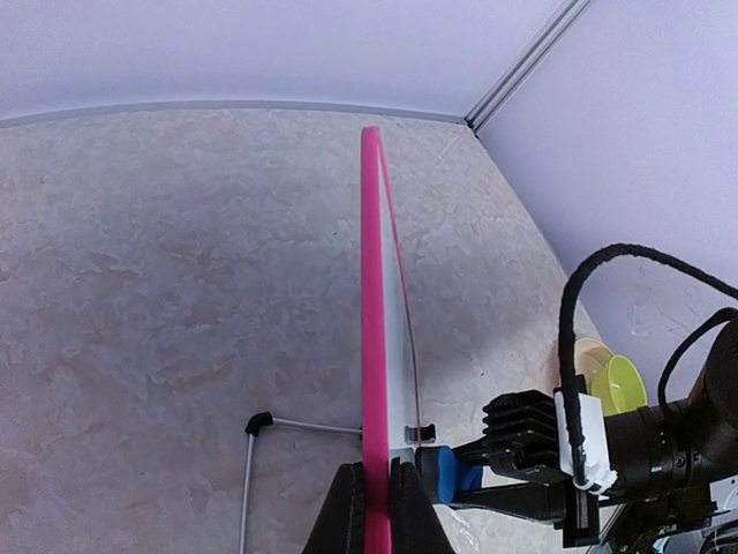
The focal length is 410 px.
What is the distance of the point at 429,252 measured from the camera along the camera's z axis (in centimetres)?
51.1

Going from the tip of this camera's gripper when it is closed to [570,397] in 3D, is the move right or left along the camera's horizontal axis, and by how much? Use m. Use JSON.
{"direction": "right", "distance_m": 0.075}

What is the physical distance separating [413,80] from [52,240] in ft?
1.942

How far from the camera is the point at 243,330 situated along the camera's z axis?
344 mm

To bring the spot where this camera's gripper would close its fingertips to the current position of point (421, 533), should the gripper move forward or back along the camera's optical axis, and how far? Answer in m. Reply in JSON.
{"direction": "back", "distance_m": 0.031}

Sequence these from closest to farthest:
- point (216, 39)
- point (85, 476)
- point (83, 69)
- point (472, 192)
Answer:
point (85, 476), point (83, 69), point (216, 39), point (472, 192)

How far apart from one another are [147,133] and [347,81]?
0.323 m

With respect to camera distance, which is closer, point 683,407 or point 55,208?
point 683,407

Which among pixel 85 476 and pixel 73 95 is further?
pixel 73 95

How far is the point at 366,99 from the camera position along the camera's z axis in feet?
2.097

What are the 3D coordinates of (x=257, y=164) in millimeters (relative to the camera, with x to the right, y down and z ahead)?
(-130, -131, 448)

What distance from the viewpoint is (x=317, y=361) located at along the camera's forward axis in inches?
14.31

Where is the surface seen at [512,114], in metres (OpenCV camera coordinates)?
(0.293, -0.335, 0.759)

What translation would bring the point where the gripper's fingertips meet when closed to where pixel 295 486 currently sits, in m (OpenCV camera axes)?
(-0.061, 0.117, 0.201)

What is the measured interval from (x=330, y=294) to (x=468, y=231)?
0.263 meters

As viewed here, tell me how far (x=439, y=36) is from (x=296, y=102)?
9.94 inches

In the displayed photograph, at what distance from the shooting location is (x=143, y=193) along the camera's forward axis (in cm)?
35.8

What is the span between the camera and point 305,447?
0.316 metres

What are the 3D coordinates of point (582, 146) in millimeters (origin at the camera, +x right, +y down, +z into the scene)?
(393, -243, 655)

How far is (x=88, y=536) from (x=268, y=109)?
0.519 meters

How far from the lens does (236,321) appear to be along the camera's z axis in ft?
1.132

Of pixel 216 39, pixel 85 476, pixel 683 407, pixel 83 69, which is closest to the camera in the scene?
pixel 683 407

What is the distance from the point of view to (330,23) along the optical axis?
46.9cm

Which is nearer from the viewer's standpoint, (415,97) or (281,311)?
(281,311)

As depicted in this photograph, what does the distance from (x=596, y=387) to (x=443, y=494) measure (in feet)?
1.298

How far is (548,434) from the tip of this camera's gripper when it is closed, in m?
0.086

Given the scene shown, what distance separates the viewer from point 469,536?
0.336m
